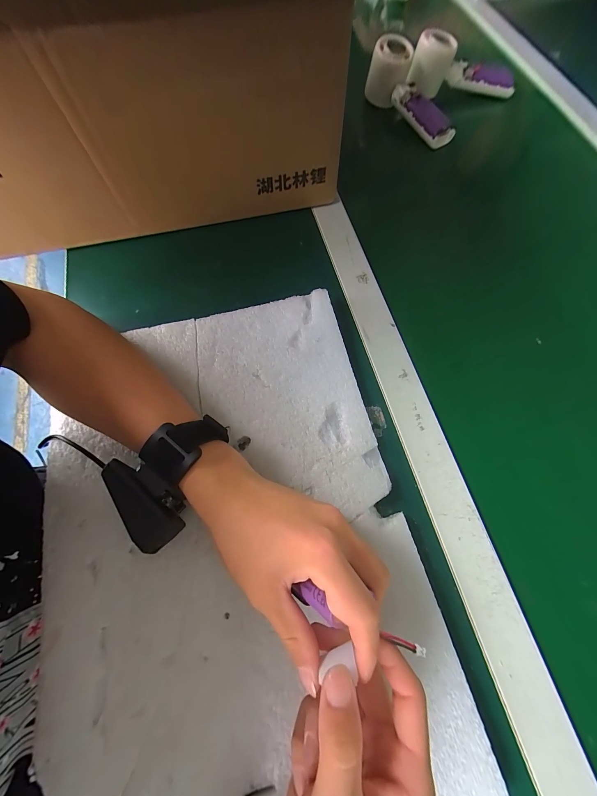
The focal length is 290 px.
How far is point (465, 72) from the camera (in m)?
0.408
